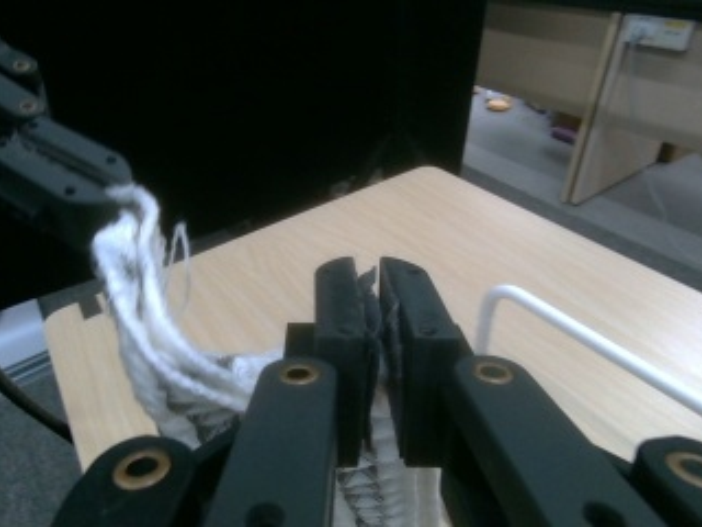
Q1. Depth reading at the surface at (547, 352)?
A1. 46.2 cm

Q2. What margin of depth does the surface at (692, 135) have over the surface at (38, 457)?
A2. 38.8 cm

Q3. How far back from the surface at (457, 238) is the surface at (698, 227) along the optical axis?
A3. 103.1 cm

Q4. Need depth of the surface at (687, 277) from the camera.
A4. 145.3 cm

Q5. depth of the surface at (235, 488)
A5. 4.8 cm

Q6. What is the direct line distance between the surface at (692, 135) and the surface at (235, 488)?
A6. 175.0 cm

